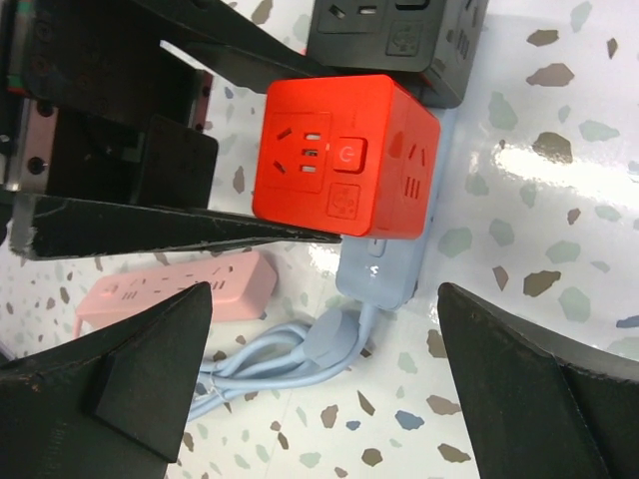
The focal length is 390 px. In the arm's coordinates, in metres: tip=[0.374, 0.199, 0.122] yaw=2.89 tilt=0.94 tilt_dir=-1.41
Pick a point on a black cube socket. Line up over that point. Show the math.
Black cube socket: pixel (420, 42)
Where the gripper would land: (397, 271)
Gap right in the image ≈ 0.031 m
Gap up in the image ≈ 0.096 m
Image right, in the arm's axes = (cos(yaw), sin(yaw)) = (cos(2.89), sin(2.89)) = (-0.969, 0.249)
Image up, in the arm's axes = (-sin(yaw), cos(yaw)) = (-0.249, -0.969)
Move = gap right * image right + gap up * image up = 0.031 * (-0.969, 0.249) + 0.096 * (-0.249, -0.969) = (-0.054, -0.085) m
Target = tip + move = (0.374, 0.199) + (-0.054, -0.085) = (0.320, 0.114) m
Distance to move = sqrt((-0.054)^2 + (-0.085)^2) = 0.101 m
Lined up to begin with (within 0.02 m)? 0.101 >= 0.02, so no
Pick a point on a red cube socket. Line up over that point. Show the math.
Red cube socket: pixel (349, 147)
Where the gripper would land: (397, 271)
Gap right in the image ≈ 0.010 m, after correcting for the viewing angle (in raw pixels, the point is left of the landing spot)
Gap up in the image ≈ 0.054 m
Image right, in the arm's axes = (cos(yaw), sin(yaw)) = (cos(2.89), sin(2.89)) = (-0.969, 0.249)
Image up, in the arm's axes = (-sin(yaw), cos(yaw)) = (-0.249, -0.969)
Move = gap right * image right + gap up * image up = 0.010 * (-0.969, 0.249) + 0.054 * (-0.249, -0.969) = (-0.023, -0.050) m
Target = tip + move = (0.374, 0.199) + (-0.023, -0.050) = (0.351, 0.149) m
Distance to move = sqrt((-0.023)^2 + (-0.050)^2) = 0.055 m
Lined up to begin with (within 0.02 m)? 0.055 >= 0.02, so no
